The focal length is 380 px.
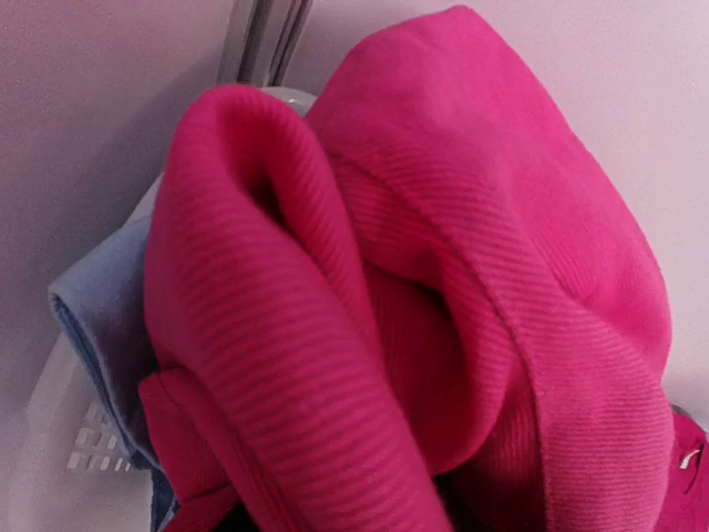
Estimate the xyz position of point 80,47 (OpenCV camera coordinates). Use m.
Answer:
(-0.075, -0.059, 0.075)

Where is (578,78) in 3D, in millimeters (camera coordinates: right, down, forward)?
(117, -94, 154)

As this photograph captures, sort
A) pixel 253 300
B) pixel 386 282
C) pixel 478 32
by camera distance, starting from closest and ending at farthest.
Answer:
pixel 253 300, pixel 386 282, pixel 478 32

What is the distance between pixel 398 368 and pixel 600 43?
0.598 feet

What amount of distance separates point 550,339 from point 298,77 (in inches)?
8.11

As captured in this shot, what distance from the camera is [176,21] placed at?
0.115 m

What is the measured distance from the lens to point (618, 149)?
0.174 metres

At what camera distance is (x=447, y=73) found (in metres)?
0.083

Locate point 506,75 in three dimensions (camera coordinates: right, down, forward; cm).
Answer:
(4.9, -5.8, 10.1)

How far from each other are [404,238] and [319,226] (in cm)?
1.5

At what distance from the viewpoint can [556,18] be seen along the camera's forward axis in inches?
5.30

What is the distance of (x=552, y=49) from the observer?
0.148m

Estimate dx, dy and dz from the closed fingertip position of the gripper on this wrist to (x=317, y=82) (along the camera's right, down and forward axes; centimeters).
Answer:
(-2.0, -15.8, 11.4)

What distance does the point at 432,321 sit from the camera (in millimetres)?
64

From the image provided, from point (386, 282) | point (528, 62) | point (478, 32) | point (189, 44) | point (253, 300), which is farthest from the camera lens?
point (528, 62)

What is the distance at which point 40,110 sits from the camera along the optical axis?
0.237ft

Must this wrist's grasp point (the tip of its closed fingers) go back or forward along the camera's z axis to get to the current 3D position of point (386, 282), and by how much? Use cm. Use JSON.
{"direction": "back", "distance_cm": 2.8}

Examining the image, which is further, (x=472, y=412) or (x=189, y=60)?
(x=189, y=60)

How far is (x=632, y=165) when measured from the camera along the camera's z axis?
0.178m

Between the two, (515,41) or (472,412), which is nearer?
(472,412)

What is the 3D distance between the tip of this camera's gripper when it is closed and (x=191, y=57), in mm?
169

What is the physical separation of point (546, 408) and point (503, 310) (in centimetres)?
2.0

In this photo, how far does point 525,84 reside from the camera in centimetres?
10.5

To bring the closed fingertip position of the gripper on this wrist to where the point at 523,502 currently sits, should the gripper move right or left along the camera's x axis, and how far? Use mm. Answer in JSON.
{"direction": "right", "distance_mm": 33}

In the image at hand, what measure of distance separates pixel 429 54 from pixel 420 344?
0.069m

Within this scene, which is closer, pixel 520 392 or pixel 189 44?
pixel 520 392

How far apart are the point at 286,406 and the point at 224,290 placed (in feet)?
0.053
